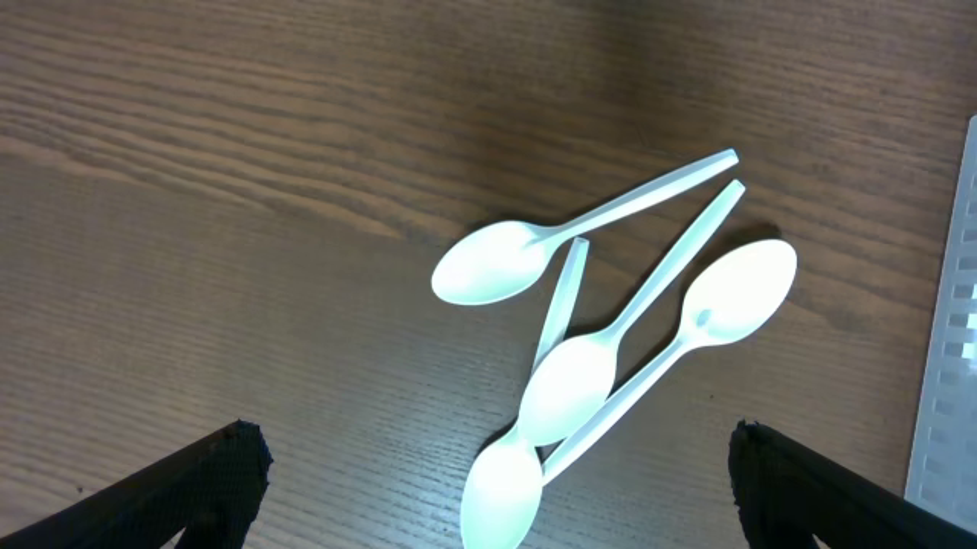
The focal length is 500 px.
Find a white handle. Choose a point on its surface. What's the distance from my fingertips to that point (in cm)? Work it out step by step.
Where the fingertips would meet: at (485, 451), depth ≈ 9.5 cm
White handle: at (677, 182), depth ≈ 25.3 cm
Ahead = object depth − fingertip depth = 25.3 − 9.5 = 15.8 cm
Right of the fingertips ≈ 9.6 cm
Down from the fingertips ≈ -8.2 cm
Straight-line distance = √(ahead² + right² + down²) = √(15.8² + 9.6² + (-8.2)²) = 20.2 cm
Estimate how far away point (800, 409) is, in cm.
24.4
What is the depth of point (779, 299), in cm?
23.7
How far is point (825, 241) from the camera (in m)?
0.25
